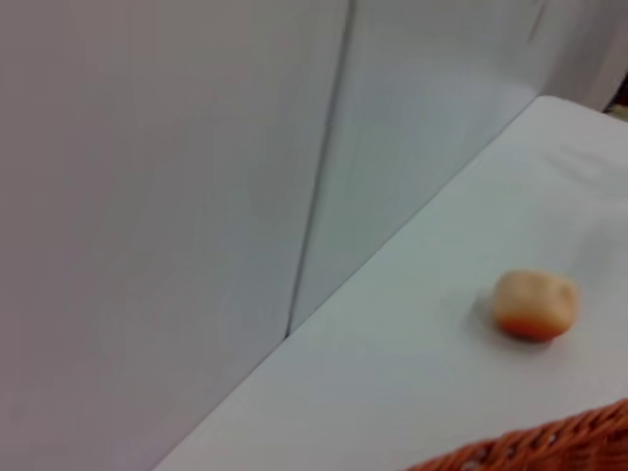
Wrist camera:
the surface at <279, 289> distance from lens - 36.9 cm.
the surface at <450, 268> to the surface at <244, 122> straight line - 30.8 cm.
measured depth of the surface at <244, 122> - 25.3 cm.
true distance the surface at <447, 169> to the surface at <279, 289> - 28.6 cm.
